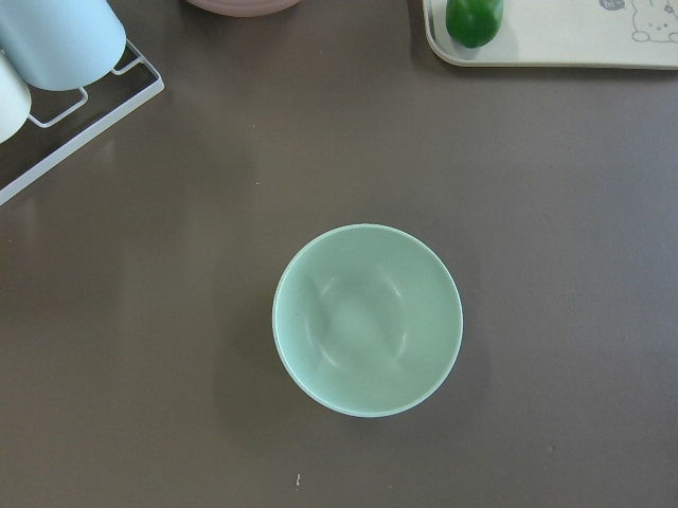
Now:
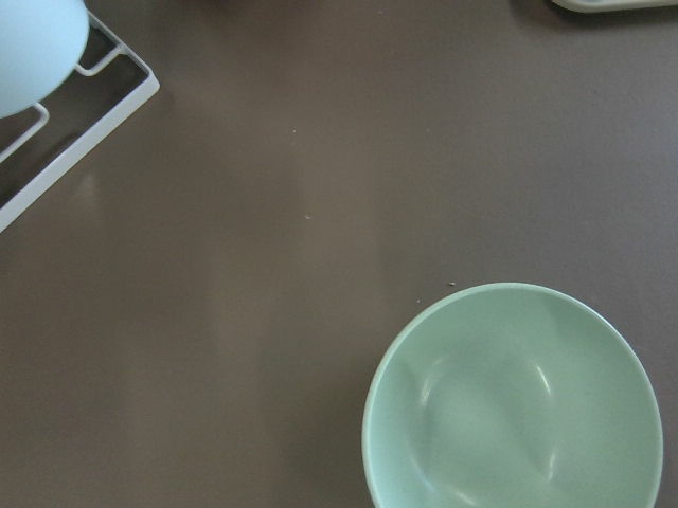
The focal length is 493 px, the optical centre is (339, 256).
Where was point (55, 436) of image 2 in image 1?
[67, 309]
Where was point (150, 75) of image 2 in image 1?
[159, 79]
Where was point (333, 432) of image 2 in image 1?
[258, 325]
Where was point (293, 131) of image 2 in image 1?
[253, 126]
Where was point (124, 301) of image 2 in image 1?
[124, 225]
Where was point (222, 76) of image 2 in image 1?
[208, 85]
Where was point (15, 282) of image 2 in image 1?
[51, 205]
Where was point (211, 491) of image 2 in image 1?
[170, 355]
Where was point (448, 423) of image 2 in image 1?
[337, 326]
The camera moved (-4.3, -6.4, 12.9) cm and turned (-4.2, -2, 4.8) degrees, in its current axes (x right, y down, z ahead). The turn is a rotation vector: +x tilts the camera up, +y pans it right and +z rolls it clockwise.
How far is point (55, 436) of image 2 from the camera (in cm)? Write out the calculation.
In image 1: (67, 309)
Lens distortion: small
Without the rotation = (67, 309) rotated by (4.2, 2, -4.8) degrees = (94, 293)
Parallax in y = 293 - 436 = -143 px
Pixels from centre = 293 - 256 = 37 px
Depth = (focal length * move down - pixels from centre * move ahead) / parallax = (493 * (-6.4) - 37 * 12.9) / (-143) = (-3155.2 - 477.3) / (-143) = -3632.5 / (-143) = 25.4 cm
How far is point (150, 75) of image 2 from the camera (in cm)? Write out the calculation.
In image 1: (159, 79)
Lens distortion: small
Without the rotation = (159, 79) rotated by (4.2, 2, -4.8) degrees = (158, 55)
Parallax in y = 55 - 75 = -20 px
Pixels from centre = 55 - 256 = -201 px
Depth = (focal length * move down - pixels from centre * move ahead) / parallax = (493 * (-6.4) - (-201) * 12.9) / (-20) = (-3155.2 - (-2592.9)) / (-20) = -562.3 / (-20) = 28.1 cm
